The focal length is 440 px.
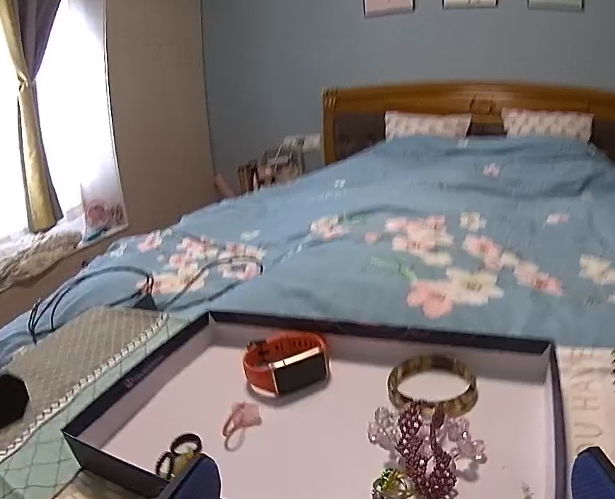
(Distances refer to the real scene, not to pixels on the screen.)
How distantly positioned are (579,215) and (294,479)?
1.107 meters

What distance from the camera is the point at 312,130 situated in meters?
2.640

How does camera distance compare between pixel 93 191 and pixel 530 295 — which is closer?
pixel 530 295

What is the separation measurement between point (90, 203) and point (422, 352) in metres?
2.759

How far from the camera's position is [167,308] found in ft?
2.518

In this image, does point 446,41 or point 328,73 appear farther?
point 328,73

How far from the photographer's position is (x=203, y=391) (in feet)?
1.051

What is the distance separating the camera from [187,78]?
277.0 cm

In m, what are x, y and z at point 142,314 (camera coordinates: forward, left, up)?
(0.483, 0.196, -0.068)

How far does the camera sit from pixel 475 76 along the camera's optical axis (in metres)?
2.077

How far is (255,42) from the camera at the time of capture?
2652mm

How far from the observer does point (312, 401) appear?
291 millimetres

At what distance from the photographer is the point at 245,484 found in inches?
8.75

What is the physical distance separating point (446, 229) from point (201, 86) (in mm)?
2573

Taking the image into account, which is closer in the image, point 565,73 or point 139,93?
point 565,73

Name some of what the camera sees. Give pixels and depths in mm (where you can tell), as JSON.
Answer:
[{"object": "brown bangle", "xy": [432, 388]}, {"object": "orange watch", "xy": [285, 372], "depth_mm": 297}, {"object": "green ring", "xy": [391, 487]}, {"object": "pink ring", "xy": [243, 418]}, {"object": "black ring", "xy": [186, 442]}]

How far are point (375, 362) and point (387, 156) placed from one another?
1.730 m

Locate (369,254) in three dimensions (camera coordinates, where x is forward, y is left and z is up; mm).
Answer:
(682, -98, -8)
